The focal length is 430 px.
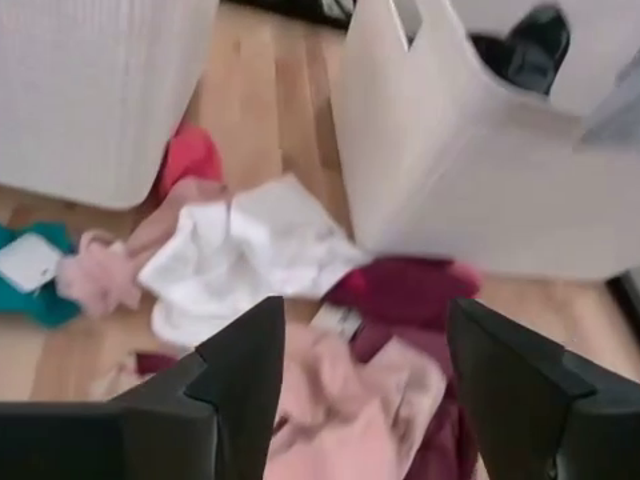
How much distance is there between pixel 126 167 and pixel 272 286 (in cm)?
13.7

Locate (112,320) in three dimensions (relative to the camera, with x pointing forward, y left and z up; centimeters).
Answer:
(31.2, 15.0, -5.9)

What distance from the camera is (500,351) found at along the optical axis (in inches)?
3.05

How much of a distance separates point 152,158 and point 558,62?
1.127ft

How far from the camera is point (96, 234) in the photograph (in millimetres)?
296

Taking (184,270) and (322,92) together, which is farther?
(322,92)

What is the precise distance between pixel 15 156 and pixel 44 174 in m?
0.02

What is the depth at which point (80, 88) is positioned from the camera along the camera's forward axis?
23.9 centimetres

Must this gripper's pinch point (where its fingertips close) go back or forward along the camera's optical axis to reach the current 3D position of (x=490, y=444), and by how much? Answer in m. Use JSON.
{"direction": "back", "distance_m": 0.025}

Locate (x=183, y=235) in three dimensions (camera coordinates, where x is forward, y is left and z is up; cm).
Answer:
(31.5, 10.0, 0.3)

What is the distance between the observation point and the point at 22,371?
0.28 m

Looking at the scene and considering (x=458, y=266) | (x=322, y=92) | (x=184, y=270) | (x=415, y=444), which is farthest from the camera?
(x=322, y=92)

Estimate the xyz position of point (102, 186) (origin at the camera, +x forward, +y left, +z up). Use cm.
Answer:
(29.9, 15.1, 3.7)

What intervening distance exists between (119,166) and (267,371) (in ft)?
0.80

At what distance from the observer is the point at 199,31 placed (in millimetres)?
345

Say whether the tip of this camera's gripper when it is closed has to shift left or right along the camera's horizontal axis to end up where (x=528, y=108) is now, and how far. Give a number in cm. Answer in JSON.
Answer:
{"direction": "right", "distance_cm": 10.8}

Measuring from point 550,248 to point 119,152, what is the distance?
380 millimetres

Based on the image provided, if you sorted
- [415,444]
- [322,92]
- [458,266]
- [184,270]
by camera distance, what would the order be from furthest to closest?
[322,92] > [458,266] > [184,270] > [415,444]

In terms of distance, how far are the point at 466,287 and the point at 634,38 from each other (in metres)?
0.40

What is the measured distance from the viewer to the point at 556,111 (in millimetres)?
248

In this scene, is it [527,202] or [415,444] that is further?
[527,202]

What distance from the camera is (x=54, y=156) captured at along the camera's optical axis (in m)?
0.28

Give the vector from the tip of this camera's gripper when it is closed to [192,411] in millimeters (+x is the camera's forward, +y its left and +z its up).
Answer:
(-53, 28, -3)

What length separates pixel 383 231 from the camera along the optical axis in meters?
0.37

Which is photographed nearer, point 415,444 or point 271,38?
point 415,444

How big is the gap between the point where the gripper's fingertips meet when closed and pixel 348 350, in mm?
227

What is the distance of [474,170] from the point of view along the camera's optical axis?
296 mm
